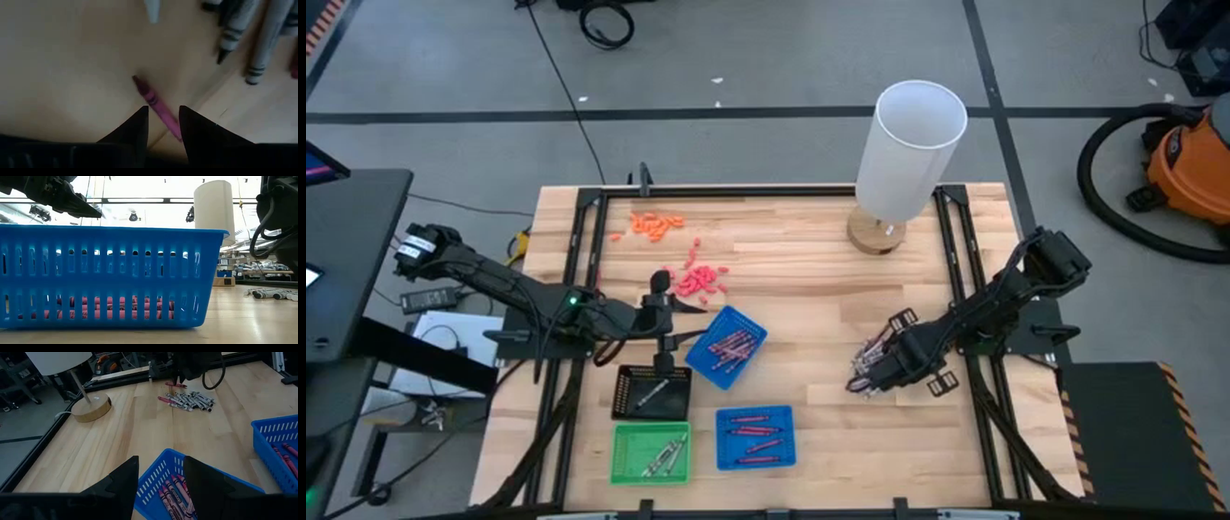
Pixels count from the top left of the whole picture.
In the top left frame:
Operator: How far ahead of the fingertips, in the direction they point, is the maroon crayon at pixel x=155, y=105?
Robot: 0.6 centimeters
